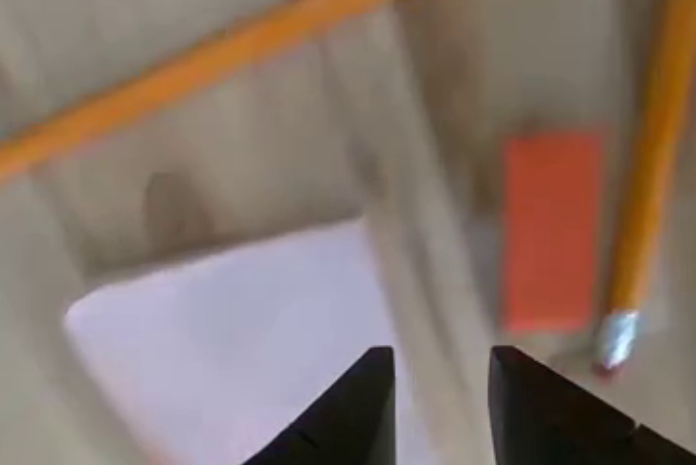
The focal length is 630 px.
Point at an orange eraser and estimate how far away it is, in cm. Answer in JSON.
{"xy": [554, 161], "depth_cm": 13.9}
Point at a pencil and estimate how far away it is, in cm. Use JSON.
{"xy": [685, 6], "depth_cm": 12.2}
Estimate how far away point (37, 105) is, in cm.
14.4
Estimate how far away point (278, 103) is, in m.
0.139
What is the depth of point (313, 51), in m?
0.134
